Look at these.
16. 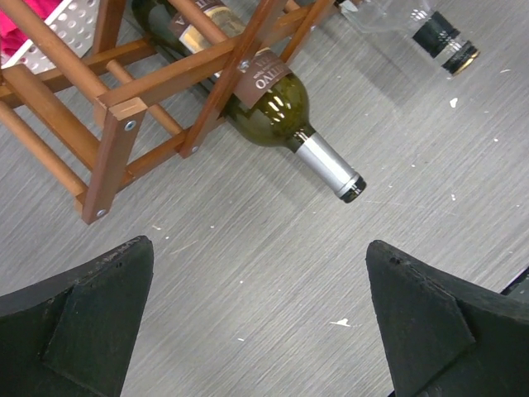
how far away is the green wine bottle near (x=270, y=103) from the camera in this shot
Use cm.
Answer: Approx. 30.6 cm
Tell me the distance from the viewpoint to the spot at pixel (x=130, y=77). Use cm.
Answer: Approx. 33.5 cm
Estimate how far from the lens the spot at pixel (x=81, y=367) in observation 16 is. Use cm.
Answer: Approx. 9.2 cm
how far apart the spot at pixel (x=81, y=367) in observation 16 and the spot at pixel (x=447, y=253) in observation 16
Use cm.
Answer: Approx. 40.4 cm
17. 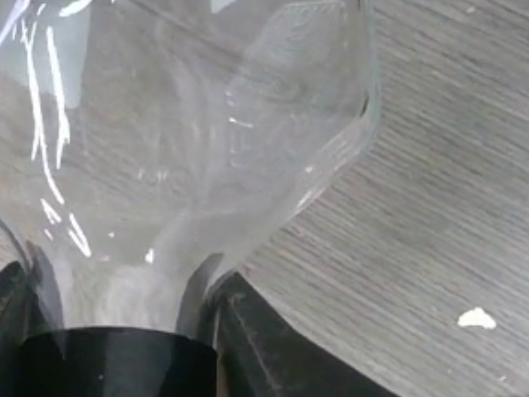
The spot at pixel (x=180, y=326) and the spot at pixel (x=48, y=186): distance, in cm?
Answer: Approx. 2.9 cm
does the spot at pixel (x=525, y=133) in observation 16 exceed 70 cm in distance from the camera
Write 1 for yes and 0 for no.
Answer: 0
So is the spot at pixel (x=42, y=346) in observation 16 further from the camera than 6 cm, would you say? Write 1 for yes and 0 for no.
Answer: 1
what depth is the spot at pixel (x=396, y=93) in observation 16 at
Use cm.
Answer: Approx. 40.2 cm
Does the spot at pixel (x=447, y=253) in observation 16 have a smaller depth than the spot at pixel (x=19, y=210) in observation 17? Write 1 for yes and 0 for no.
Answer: 0
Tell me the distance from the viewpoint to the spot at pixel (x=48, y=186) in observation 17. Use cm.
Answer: Approx. 11.7 cm
